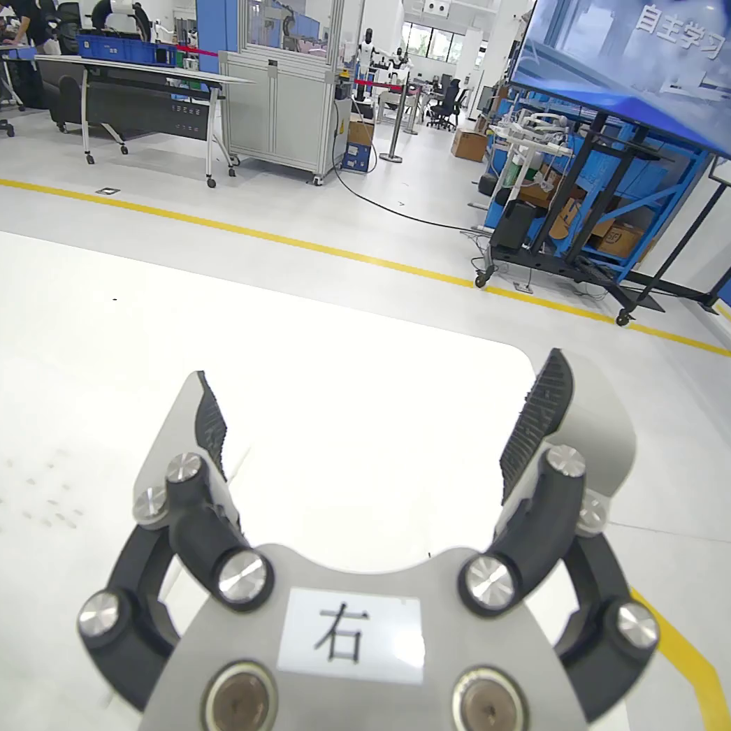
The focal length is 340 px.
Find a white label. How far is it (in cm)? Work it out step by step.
Pixel: (333, 634)
Edges: (283, 629), (423, 642)
Span in pixels = sqrt((423 - 283)^2 + (642 - 629)^2) = 141 px
True span ≈ 2.1 cm
Distance = focal length * true span / span in pixels = 340 * 2.1 / 141 = 5.1 cm
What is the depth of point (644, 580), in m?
0.95
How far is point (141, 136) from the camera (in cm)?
324.1
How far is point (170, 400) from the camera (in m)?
0.33
